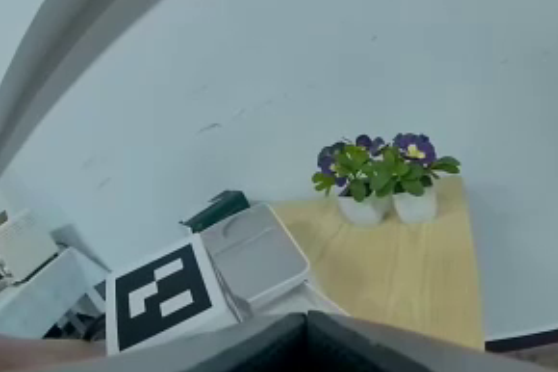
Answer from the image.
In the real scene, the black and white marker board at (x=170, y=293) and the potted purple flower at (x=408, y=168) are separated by 34.0 centimeters, point to point.
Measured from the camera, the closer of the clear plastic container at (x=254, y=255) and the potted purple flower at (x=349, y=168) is the clear plastic container.
